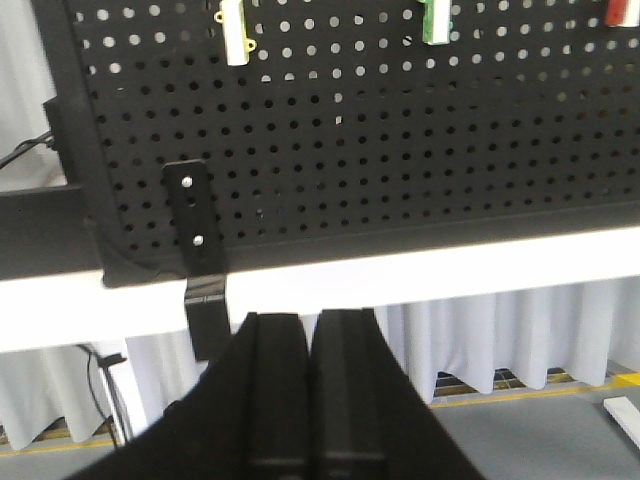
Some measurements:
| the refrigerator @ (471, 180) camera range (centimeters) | no refrigerator in this image |
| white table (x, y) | (451, 265) |
